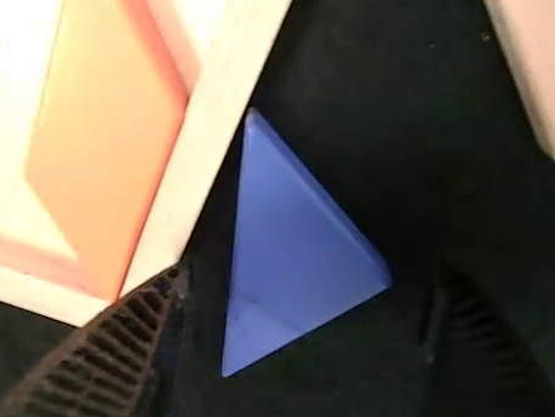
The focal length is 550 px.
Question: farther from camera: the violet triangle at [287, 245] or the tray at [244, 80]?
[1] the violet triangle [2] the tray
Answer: [1] the violet triangle

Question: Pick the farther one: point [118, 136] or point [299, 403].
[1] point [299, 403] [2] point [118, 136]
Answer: [1] point [299, 403]

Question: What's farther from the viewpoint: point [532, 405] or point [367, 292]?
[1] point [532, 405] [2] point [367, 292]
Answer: [2] point [367, 292]

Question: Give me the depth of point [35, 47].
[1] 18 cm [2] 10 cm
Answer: [2] 10 cm

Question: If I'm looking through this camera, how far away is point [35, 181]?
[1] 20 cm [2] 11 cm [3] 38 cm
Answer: [2] 11 cm

